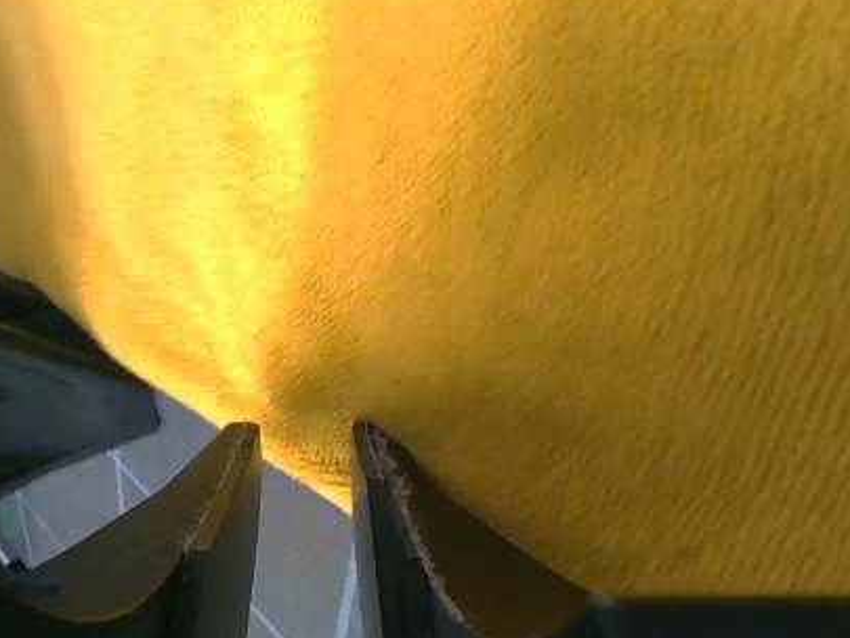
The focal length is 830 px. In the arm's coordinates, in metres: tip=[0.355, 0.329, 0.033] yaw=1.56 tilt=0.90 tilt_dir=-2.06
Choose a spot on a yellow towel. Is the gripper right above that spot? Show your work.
Yellow towel: at (561, 158)
Spot straight below the gripper: (311, 436)
Offset right in the picture ≈ 0.042 m
Offset up in the picture ≈ 0.061 m
Picture right, in the arm's axes = (cos(yaw), sin(yaw)) = (cos(1.56), sin(1.56)) = (0.011, 1.000)
Picture up, in the arm's axes = (-sin(yaw), cos(yaw)) = (-1.000, 0.011)
Move = offset right × picture right + offset up × picture up = 0.042 × (0.011, 1.000) + 0.061 × (-1.000, 0.011) = (-0.061, 0.043) m
Goal = tip + move = (0.355, 0.329) + (-0.061, 0.043) = (0.294, 0.372) m
Length of the move = √((-0.061)² + 0.043²) = 0.075 m
Lined up (within 0.02 m)? 0.075 ≥ 0.02, so no
